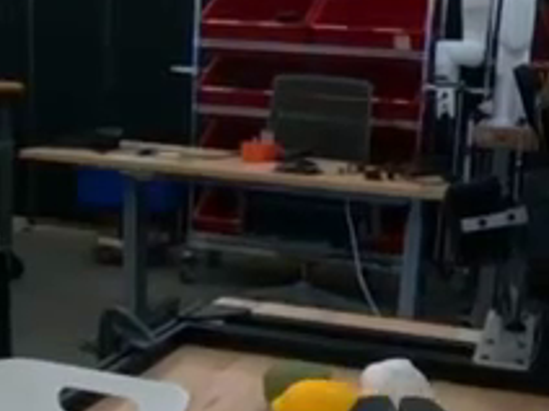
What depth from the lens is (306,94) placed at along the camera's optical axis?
3550 millimetres

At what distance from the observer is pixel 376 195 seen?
2.774 metres

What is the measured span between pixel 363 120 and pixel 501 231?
288.5 centimetres

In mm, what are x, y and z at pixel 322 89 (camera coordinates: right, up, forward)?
(205, 474, 3545)

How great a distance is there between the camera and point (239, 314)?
2.845 feet

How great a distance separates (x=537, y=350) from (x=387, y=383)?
198mm

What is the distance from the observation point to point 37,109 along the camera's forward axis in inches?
188.26

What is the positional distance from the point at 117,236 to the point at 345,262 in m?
1.694

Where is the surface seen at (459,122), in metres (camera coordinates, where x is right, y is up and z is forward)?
(0.598, 0.262, 2.708)

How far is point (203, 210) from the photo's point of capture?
392.2 cm

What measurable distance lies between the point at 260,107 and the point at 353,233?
0.833 m

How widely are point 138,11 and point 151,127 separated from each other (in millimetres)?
618

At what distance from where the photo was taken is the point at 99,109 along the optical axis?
4661mm

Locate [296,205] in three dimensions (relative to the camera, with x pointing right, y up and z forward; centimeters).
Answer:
(10.1, -0.7, 368.8)

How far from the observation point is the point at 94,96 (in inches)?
184.24

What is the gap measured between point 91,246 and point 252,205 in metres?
1.382

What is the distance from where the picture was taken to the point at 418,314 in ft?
10.699

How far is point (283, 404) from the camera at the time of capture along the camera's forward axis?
601 mm
